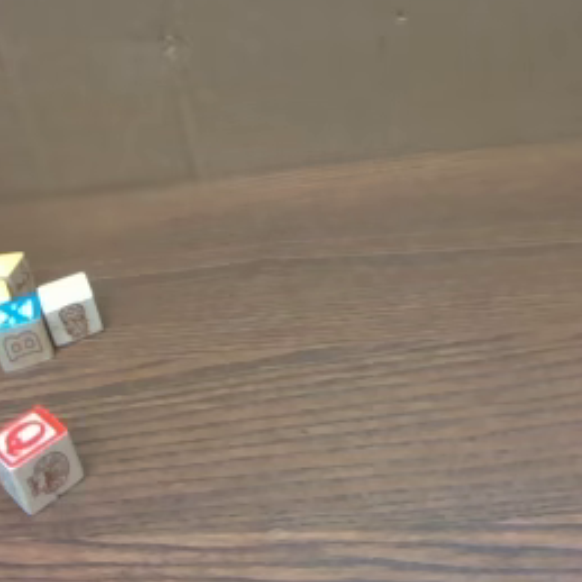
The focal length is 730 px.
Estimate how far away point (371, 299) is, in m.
0.449
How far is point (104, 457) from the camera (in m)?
0.362
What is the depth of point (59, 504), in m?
0.338
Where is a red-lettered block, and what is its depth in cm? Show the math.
Pixel: (28, 448)
Endpoints: (12, 423), (59, 494)
Size in the image = √((59 − 12)² + (494 − 423)²) = 85 px
Actual size ≈ 4.0 cm
Distance = focal length × actual size / size in the image = 730 × 4.0 / 85 = 34.4 cm
